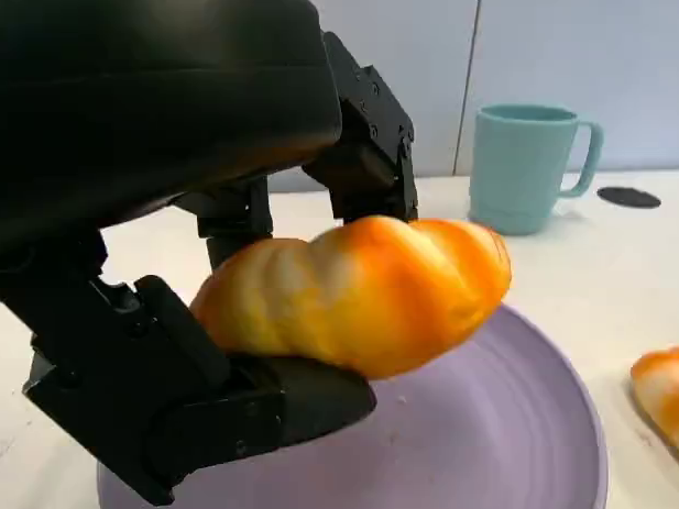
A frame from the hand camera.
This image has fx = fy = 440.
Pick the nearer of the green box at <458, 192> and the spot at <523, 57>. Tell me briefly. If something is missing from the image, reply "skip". skip
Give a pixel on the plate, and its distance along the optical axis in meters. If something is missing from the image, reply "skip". <518, 452>, 0.173 m
